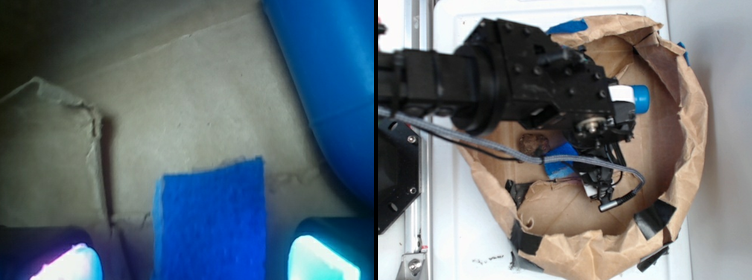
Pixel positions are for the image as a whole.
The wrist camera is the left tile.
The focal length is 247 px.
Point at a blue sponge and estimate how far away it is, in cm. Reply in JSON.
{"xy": [208, 246], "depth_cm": 6.1}
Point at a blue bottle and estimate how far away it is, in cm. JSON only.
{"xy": [362, 86], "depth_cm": 5.6}
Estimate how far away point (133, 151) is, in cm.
9.0
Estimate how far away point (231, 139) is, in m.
0.086
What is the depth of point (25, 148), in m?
0.091
